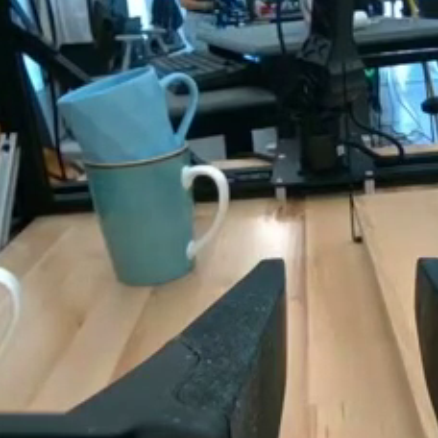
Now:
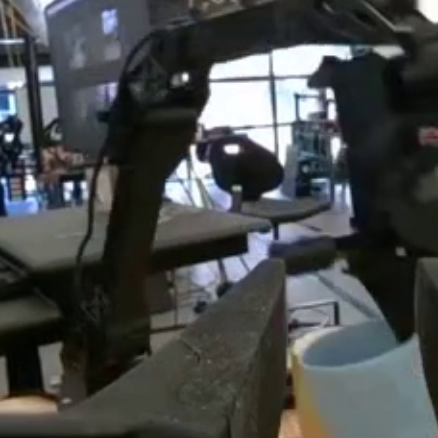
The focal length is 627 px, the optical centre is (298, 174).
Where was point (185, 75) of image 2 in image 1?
moved
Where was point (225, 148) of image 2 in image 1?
out of view
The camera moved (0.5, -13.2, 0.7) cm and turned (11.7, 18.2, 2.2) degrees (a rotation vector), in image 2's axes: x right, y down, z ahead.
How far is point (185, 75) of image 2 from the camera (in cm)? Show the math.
Match in image 1: it moved, so can't triangulate
Depth by eye: about 55.4 cm
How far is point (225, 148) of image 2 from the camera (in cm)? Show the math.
Match in image 1: out of view, so can't triangulate
Depth by eye: about 267.7 cm
